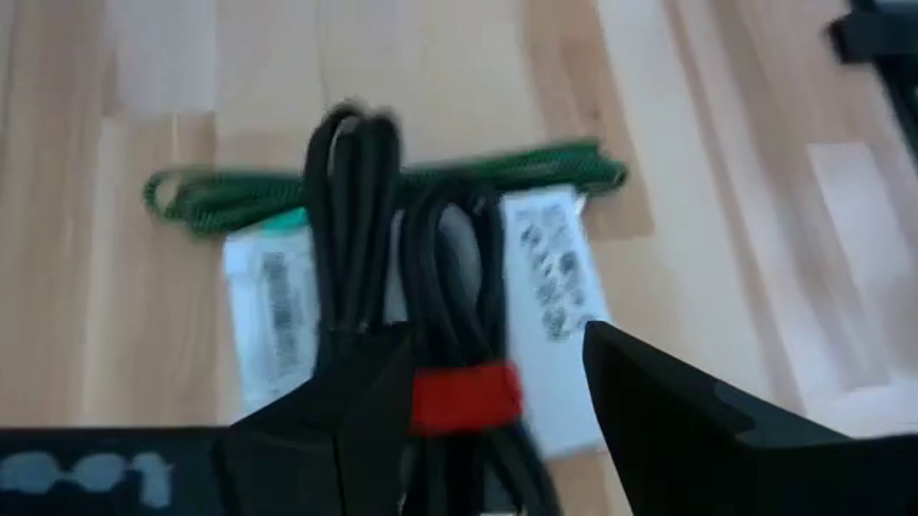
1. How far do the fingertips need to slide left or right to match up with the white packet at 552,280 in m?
right: 0.019 m
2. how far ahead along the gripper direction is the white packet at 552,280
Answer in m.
0.045 m
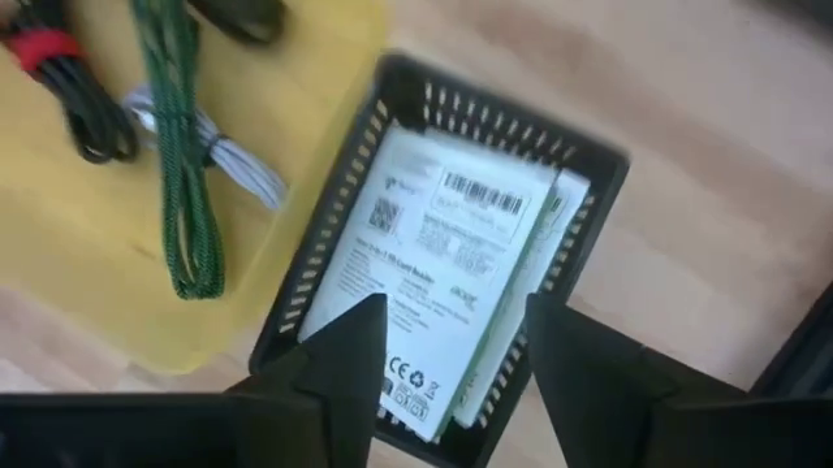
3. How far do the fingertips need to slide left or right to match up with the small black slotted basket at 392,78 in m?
left: 0.022 m
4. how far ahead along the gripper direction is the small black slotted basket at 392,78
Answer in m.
0.091 m
